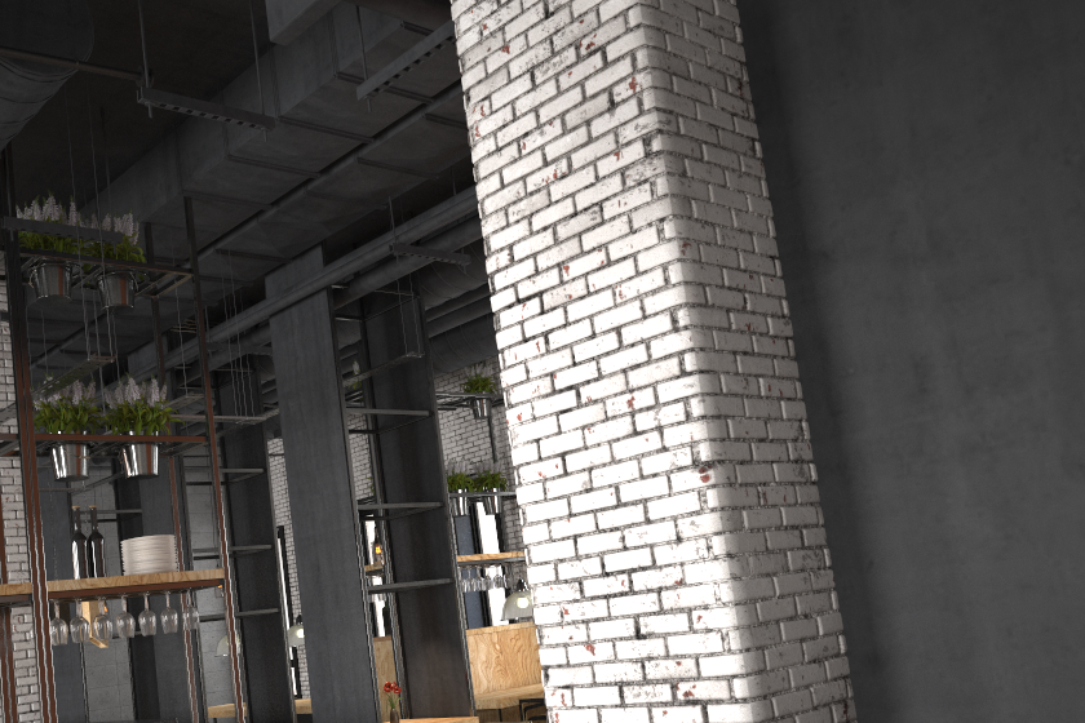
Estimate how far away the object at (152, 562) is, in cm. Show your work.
Opposite edges: (121, 563), (177, 563)
Physical span ≈ 35.3 cm
Apparent span = 177 - 121 = 56 px
Focal length ≈ 1150 px
Depth = focal length × physical span / apparent span = 1150 × 35.3 / 56 = 724.9 cm
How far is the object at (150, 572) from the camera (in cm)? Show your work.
Opposite edges: (124, 571), (177, 570)
Physical span ≈ 33.4 cm
Apparent span = √((177 - 124)² + (571 - 570)²) = 53 px
Depth = focal length × physical span / apparent span = 1150 × 33.4 / 53 = 724.7 cm
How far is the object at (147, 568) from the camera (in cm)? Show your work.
Opposite edges: (123, 572), (177, 565)
Physical span ≈ 34.6 cm
Apparent span = √((177 - 123)² + (572 - 565)²) = 54 px
Depth = focal length × physical span / apparent span = 1150 × 34.6 / 54 = 736.9 cm
